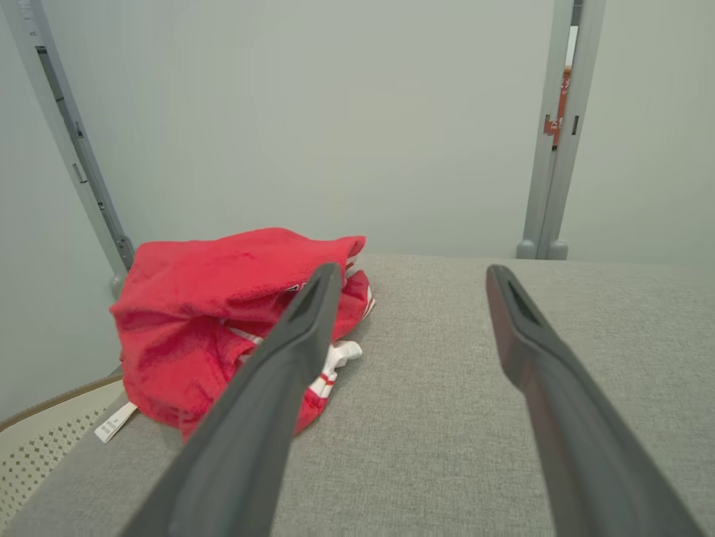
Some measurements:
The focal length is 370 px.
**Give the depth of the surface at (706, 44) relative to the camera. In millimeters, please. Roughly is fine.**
Estimated at 505 mm.

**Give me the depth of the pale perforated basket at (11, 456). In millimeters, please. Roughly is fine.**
The camera is 575 mm from the pale perforated basket at (11, 456).

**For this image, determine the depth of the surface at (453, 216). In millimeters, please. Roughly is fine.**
I'd estimate 748 mm.

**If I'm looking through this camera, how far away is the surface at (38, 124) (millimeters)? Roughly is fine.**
Around 578 mm.

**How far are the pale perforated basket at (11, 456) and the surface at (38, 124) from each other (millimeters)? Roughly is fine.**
Roughly 502 mm in a straight line.

